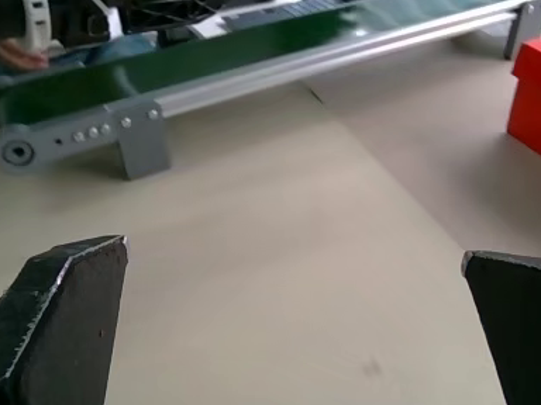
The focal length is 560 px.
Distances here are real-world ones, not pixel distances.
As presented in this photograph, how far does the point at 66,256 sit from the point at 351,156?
0.390 meters

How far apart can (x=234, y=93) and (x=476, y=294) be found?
1.120 feet

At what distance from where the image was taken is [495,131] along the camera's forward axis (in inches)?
18.79

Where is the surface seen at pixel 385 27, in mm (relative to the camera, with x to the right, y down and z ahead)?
(102, -155, 502)

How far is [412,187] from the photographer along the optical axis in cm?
41.8

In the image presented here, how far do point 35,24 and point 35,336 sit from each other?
1.074 ft

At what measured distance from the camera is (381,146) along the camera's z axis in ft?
1.524

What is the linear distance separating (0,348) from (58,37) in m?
0.356

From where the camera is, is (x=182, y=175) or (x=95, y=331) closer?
(x=95, y=331)

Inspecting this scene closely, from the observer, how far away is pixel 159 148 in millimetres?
417

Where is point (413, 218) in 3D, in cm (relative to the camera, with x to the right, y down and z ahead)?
(10.0, 1.1, 39.0)

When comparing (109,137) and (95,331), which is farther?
(109,137)

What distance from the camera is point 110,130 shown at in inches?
15.01

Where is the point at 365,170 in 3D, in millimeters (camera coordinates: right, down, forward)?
(74, -25, 437)

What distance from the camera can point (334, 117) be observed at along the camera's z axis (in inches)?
19.84

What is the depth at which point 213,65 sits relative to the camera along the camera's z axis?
1.386ft

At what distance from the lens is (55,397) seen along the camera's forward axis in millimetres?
64

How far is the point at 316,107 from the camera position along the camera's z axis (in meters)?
0.518

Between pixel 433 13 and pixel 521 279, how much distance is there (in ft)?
1.603
